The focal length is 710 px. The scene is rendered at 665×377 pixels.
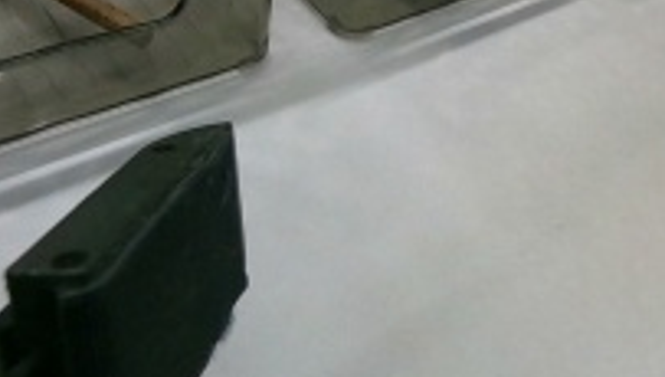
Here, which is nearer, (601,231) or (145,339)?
(145,339)

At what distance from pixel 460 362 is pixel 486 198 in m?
0.06

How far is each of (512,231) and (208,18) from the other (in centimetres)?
11.9

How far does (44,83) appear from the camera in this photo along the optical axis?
0.710 feet

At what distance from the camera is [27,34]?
255 mm

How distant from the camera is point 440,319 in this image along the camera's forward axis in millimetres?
203

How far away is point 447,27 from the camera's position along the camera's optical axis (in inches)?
11.34

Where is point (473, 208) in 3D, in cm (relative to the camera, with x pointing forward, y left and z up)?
(22.9, -4.6, -0.6)

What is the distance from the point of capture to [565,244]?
224 millimetres

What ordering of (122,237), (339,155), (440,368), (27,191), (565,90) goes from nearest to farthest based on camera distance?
(122,237), (440,368), (27,191), (339,155), (565,90)

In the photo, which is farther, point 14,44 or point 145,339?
point 14,44

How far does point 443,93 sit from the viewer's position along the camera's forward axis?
263 mm

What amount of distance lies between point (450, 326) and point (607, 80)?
0.14 metres

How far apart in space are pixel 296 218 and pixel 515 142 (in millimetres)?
85

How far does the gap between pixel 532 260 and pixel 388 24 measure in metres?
0.12

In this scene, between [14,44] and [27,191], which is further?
[14,44]

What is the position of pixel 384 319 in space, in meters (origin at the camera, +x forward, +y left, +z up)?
(0.201, -0.015, -0.036)

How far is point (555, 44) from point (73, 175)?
0.627 ft

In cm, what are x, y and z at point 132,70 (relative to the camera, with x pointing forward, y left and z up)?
(23.1, 6.1, 3.7)

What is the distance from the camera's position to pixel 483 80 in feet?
0.89

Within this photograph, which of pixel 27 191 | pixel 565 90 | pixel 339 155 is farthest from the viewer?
pixel 565 90

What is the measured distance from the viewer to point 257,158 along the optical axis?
234mm

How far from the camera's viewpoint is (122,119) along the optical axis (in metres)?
0.24
